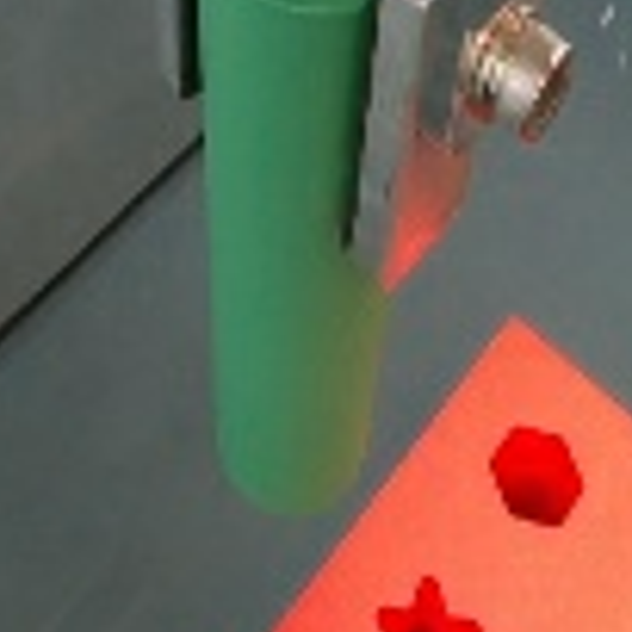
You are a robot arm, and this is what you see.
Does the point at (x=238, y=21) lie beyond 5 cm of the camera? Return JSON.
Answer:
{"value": true}
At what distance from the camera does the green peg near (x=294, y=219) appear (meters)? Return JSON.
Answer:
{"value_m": 0.139}
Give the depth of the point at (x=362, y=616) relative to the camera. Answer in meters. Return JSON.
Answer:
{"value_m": 0.351}
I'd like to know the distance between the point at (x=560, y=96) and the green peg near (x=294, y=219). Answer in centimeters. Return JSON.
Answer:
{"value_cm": 4.0}
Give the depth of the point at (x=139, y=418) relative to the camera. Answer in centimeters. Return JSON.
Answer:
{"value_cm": 44.4}
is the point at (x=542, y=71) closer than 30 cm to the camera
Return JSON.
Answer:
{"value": true}
